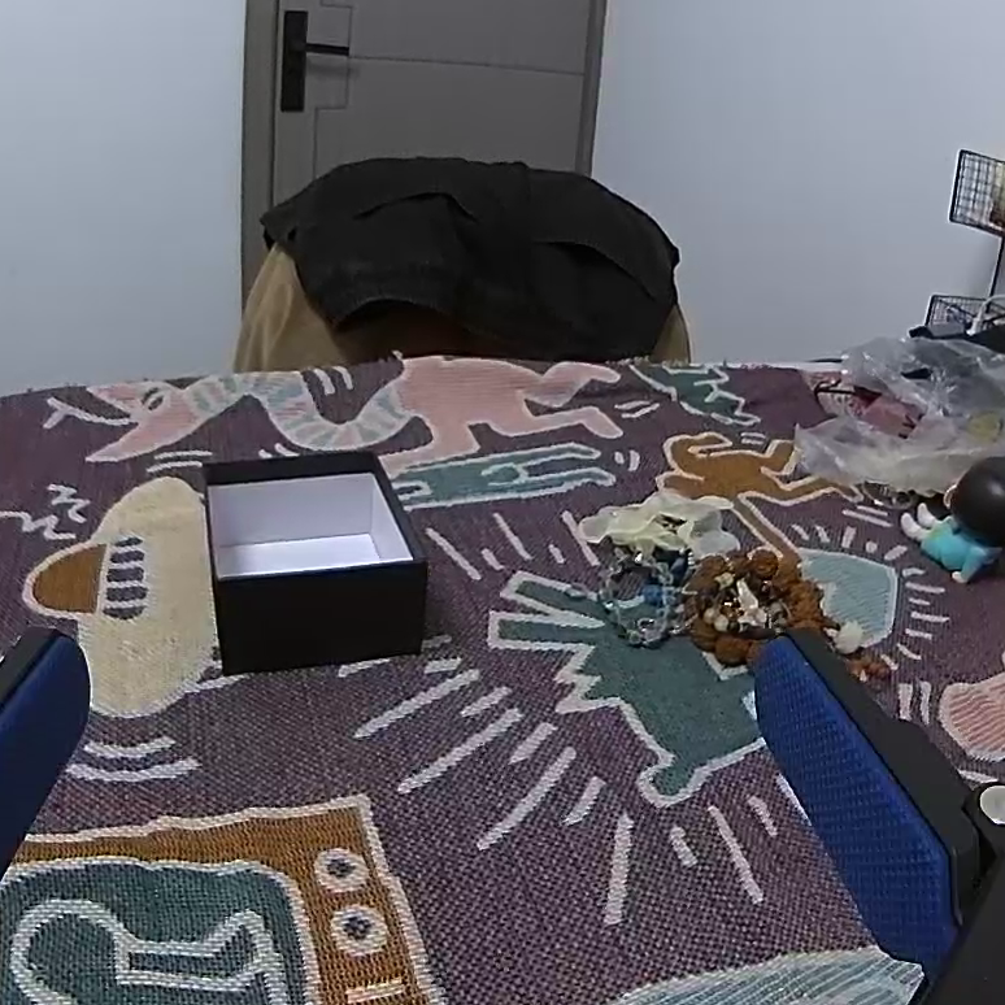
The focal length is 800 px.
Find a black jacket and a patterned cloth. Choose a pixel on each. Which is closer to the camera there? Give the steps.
Black jacket: at (536, 261), depth ≈ 89.9 cm
Patterned cloth: at (492, 905), depth ≈ 26.2 cm
Depths: 26.2 < 89.9
Closer: patterned cloth
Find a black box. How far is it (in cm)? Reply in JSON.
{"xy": [313, 542], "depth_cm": 48.3}
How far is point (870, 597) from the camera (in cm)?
44.6
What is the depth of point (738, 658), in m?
0.389
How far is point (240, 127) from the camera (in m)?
1.720
